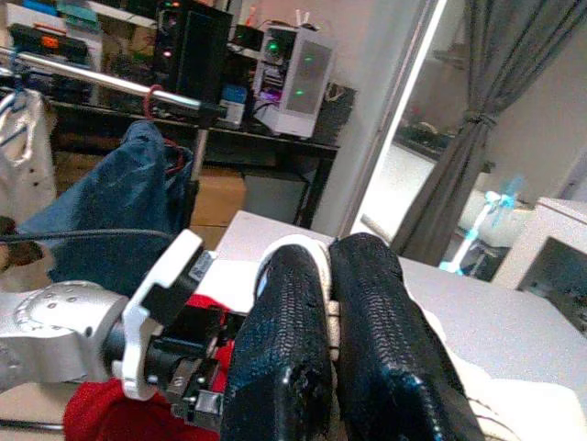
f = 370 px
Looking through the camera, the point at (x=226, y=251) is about 643 millimeters away.
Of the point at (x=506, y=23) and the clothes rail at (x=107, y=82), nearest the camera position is the clothes rail at (x=107, y=82).
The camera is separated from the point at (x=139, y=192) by 745 millimeters.
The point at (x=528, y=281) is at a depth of 1008 millimeters.
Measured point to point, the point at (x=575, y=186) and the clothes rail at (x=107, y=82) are 1431 millimeters apart.
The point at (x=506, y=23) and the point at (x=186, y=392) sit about 1482 millimeters from each other.
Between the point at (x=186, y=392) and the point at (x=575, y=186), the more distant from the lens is the point at (x=575, y=186).
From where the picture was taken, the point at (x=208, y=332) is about 260 millimeters away.
